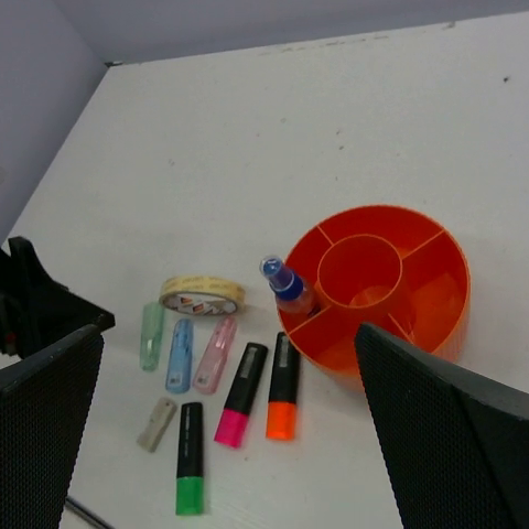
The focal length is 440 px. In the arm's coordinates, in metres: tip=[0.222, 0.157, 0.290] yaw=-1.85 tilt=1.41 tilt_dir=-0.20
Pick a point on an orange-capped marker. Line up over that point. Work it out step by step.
Orange-capped marker: pixel (285, 363)
Spot straight below the gripper: (379, 438)
Offset right in the picture ≈ -0.075 m
Offset up in the picture ≈ 0.074 m
Picture right, in the arm's axes = (cos(yaw), sin(yaw)) = (cos(-1.85), sin(-1.85)) = (-0.276, -0.961)
Picture up, in the arm's axes = (-sin(yaw), cos(yaw)) = (0.961, -0.276)
Move = offset right × picture right + offset up × picture up = -0.075 × (-0.276, -0.961) + 0.074 × (0.961, -0.276) = (0.092, 0.052) m
Goal = tip + move = (0.222, 0.157) + (0.092, 0.052) = (0.314, 0.209) m
Length of the move = √(0.092² + 0.052²) = 0.106 m
Lined up already (within 0.02 m)? 0.106 ≥ 0.02, so no
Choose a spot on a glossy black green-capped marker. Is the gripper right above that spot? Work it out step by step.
Glossy black green-capped marker: pixel (191, 451)
Spot straight below the gripper: (379, 438)
Offset right in the picture ≈ -0.180 m
Offset up in the picture ≈ -0.002 m
Picture right, in the arm's axes = (cos(yaw), sin(yaw)) = (cos(-1.85), sin(-1.85)) = (-0.276, -0.961)
Picture up, in the arm's axes = (-sin(yaw), cos(yaw)) = (0.961, -0.276)
Move = offset right × picture right + offset up × picture up = -0.180 × (-0.276, -0.961) + (-0.002) × (0.961, -0.276) = (0.048, 0.174) m
Goal = tip + move = (0.222, 0.157) + (0.048, 0.174) = (0.270, 0.331) m
Length of the move = √(0.048² + 0.174²) = 0.180 m
Lined up (within 0.02 m)? 0.180 ≥ 0.02, so no
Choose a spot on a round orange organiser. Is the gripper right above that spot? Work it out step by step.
Round orange organiser: pixel (381, 265)
Spot straight below the gripper: (379, 438)
Offset right in the picture ≈ 0.036 m
Offset up in the picture ≈ 0.120 m
Picture right, in the arm's axes = (cos(yaw), sin(yaw)) = (cos(-1.85), sin(-1.85)) = (-0.276, -0.961)
Picture up, in the arm's axes = (-sin(yaw), cos(yaw)) = (0.961, -0.276)
Move = offset right × picture right + offset up × picture up = 0.036 × (-0.276, -0.961) + 0.120 × (0.961, -0.276) = (0.105, -0.068) m
Goal = tip + move = (0.222, 0.157) + (0.105, -0.068) = (0.327, 0.089) m
Length of the move = √(0.105² + (-0.068)²) = 0.125 m
Lined up (within 0.02 m)? 0.125 ≥ 0.02, so no
